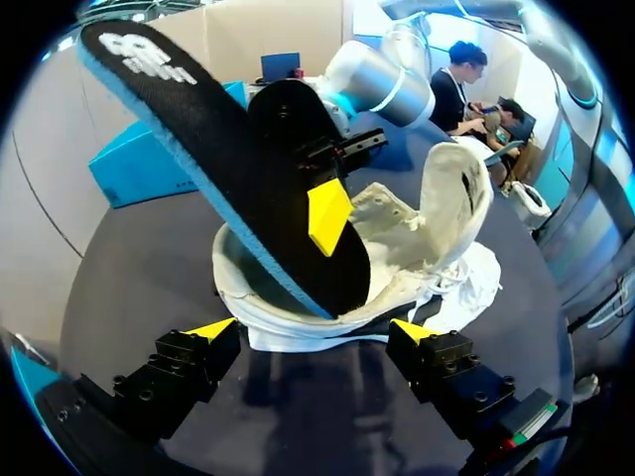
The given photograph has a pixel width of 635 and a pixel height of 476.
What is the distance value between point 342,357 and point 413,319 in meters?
0.078

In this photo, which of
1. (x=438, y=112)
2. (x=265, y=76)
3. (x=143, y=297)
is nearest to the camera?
(x=143, y=297)

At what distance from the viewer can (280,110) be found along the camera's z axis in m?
0.148

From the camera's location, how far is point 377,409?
14.2cm

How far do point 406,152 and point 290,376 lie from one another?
472mm

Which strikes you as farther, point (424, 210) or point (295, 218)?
point (424, 210)

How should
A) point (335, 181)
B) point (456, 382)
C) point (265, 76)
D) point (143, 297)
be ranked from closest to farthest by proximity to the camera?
point (456, 382) → point (335, 181) → point (143, 297) → point (265, 76)

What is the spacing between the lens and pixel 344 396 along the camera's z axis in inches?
6.02

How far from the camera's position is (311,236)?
105 millimetres

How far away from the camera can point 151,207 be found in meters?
0.314

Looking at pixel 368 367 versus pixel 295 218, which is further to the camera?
pixel 368 367

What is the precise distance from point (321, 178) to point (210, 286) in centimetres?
18.2

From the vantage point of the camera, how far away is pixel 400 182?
1.113ft

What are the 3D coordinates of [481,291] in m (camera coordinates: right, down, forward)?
(0.151, 0.044, 0.143)

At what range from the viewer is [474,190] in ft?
0.298

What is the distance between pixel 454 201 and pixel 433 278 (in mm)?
52

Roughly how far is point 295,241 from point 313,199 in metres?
0.037

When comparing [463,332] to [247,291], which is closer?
[247,291]

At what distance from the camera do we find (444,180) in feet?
0.373

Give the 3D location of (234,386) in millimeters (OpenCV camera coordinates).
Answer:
(-77, 137, 155)

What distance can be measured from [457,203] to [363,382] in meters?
0.169

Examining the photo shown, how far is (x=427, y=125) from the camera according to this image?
1.822 ft

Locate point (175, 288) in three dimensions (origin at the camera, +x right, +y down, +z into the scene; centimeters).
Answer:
(-17.7, 5.7, 21.7)
